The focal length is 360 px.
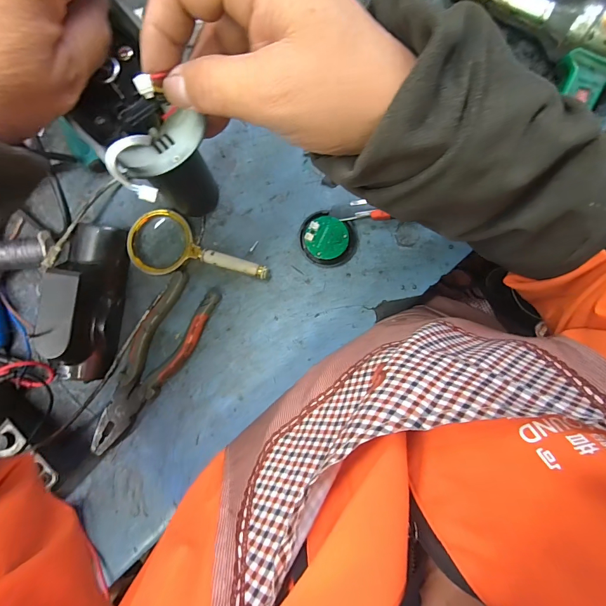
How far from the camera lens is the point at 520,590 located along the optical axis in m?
0.127

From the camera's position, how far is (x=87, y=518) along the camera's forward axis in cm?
38.4

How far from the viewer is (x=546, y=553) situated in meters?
0.132

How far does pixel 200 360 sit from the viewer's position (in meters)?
0.384

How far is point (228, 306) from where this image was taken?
38.4 centimetres

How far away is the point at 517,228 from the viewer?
21.8cm

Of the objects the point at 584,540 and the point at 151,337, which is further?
the point at 151,337

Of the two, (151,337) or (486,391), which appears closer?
(486,391)

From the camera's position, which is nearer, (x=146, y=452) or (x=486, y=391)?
(x=486, y=391)

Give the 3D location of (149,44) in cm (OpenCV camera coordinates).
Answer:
(-7.2, -12.1, 16.4)

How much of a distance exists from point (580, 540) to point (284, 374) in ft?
0.890

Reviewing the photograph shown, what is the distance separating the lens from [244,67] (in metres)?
0.150

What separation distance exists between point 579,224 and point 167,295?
35.2 cm

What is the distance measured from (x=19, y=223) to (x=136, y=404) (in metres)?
0.240

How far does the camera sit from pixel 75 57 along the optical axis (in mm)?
158

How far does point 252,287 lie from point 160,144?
0.189 m

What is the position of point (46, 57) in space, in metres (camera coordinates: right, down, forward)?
(-0.103, -0.099, 0.142)

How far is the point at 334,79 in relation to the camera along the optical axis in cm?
14.6

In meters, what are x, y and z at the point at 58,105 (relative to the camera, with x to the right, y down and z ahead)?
(-0.110, -0.089, 0.159)

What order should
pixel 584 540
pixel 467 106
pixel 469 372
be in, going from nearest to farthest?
pixel 584 540, pixel 467 106, pixel 469 372

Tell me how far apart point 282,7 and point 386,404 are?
0.175 metres

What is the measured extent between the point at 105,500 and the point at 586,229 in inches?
18.95

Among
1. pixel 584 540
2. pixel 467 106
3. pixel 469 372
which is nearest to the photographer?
pixel 584 540
